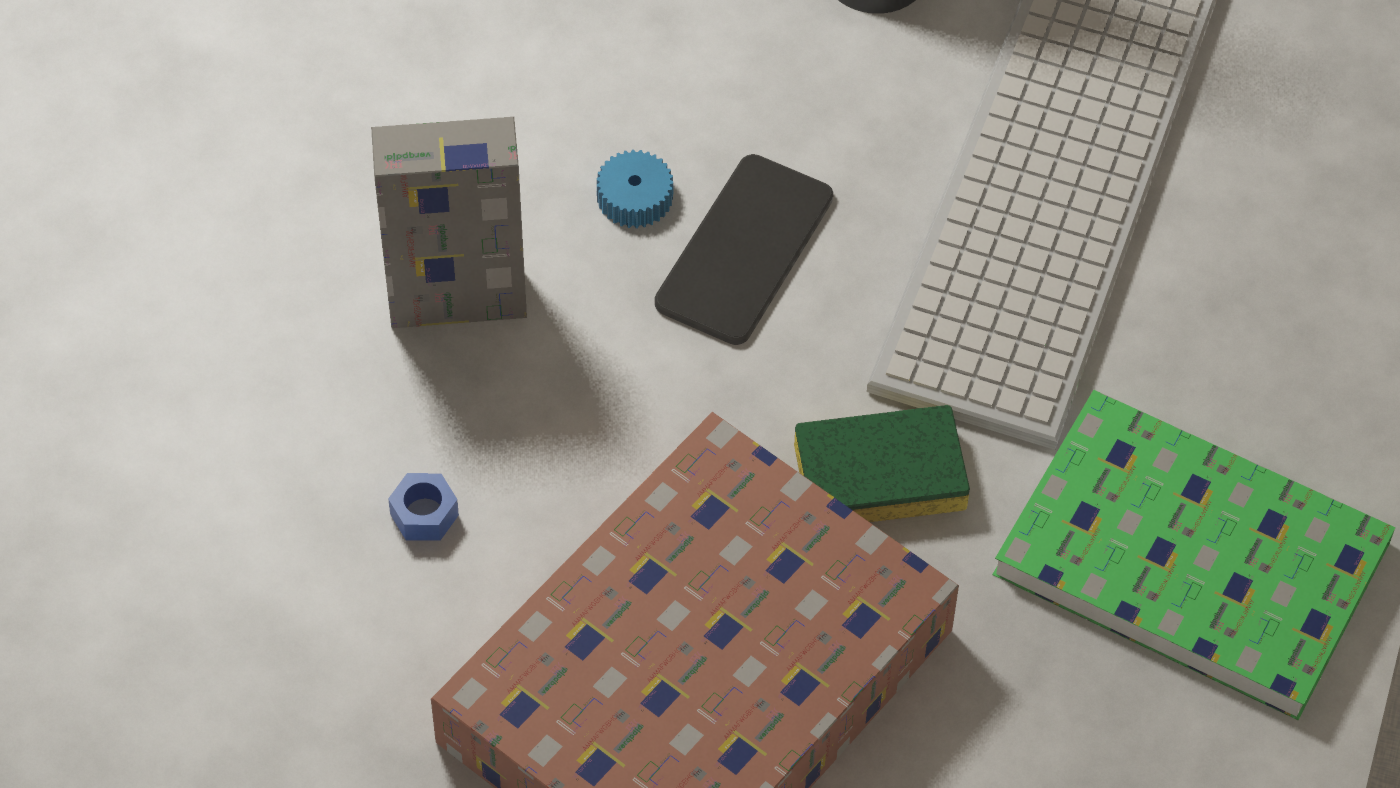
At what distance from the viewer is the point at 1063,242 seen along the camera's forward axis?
2.380m

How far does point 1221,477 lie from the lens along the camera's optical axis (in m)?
2.276

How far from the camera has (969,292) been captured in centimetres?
235.7

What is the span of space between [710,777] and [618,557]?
0.162 meters

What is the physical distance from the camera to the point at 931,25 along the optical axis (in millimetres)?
2500

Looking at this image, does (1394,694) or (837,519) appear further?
(1394,694)

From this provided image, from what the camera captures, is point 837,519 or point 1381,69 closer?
point 837,519

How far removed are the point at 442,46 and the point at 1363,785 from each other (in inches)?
32.43

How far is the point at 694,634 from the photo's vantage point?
216.7cm

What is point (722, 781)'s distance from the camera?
211.3 cm

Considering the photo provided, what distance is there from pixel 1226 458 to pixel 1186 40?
0.348 m

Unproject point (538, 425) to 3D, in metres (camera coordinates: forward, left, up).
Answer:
(2.317, 0.106, -0.021)

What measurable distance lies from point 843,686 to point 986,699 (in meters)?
0.113

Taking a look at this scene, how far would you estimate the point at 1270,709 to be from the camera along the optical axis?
221.1 cm

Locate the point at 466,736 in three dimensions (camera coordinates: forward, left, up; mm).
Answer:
(2145, 142, -208)

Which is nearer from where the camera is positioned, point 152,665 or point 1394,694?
point 152,665

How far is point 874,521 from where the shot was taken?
2.278 metres
